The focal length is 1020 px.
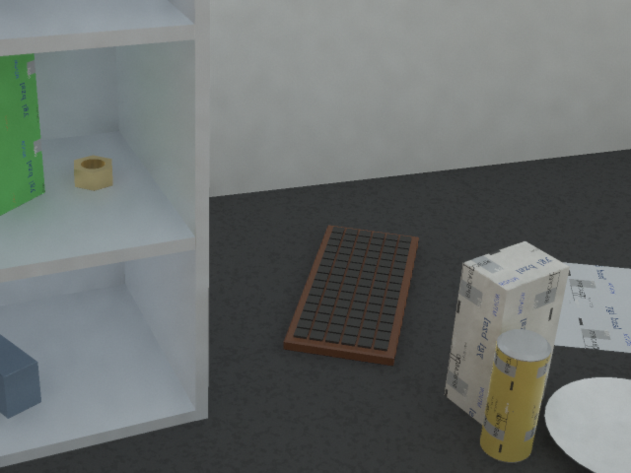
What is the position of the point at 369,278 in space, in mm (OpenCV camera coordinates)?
(69, 54, 1311)

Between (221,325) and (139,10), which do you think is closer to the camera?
(139,10)

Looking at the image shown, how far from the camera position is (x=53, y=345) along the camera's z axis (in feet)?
3.77

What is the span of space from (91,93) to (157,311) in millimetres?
257

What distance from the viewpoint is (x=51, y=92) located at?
1120 millimetres

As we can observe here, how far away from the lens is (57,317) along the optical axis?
1.20m

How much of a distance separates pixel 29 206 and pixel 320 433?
1.235 ft

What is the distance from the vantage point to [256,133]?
59.39 inches

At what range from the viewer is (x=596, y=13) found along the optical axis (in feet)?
5.33

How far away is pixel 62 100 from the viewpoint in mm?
1130

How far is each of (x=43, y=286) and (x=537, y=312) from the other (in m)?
0.59

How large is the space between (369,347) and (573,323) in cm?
28.0

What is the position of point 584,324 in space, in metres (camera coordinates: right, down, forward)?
(0.337, 0.111, 1.273)

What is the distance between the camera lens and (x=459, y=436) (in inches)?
42.08

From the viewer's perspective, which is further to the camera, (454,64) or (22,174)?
(454,64)

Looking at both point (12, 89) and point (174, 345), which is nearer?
point (12, 89)

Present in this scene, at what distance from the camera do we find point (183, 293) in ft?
3.38

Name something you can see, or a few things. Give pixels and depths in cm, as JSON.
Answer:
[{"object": "keyboard", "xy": [355, 297], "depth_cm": 126.9}, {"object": "box", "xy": [497, 309], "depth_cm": 102.1}, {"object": "can", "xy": [515, 395], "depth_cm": 99.0}, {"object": "nut", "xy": [93, 172], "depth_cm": 102.7}]
